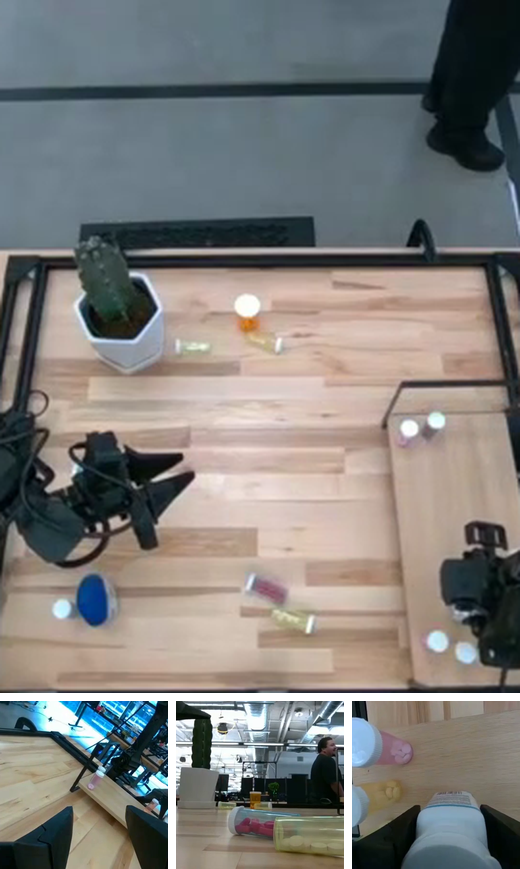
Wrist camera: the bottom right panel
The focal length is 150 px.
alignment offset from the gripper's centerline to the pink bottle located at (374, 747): left by 0.043 m, up by 0.047 m
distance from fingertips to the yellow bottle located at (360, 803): 0.059 m
